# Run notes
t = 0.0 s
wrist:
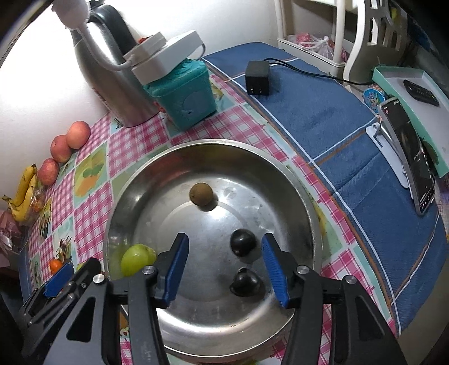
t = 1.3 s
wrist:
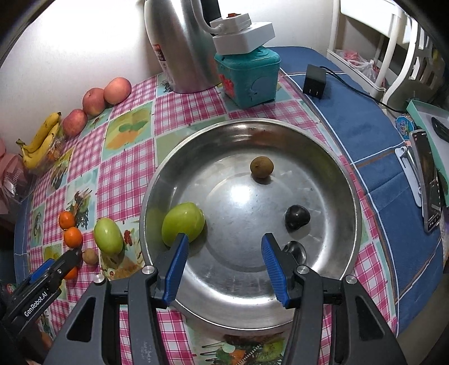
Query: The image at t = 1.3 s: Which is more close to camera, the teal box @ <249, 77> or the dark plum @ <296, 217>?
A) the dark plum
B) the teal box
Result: A) the dark plum
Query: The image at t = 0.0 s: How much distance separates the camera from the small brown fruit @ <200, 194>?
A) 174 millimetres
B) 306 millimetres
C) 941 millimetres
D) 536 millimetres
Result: A) 174 millimetres
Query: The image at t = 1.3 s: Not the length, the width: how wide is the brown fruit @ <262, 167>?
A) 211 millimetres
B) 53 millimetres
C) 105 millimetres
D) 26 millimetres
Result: D) 26 millimetres
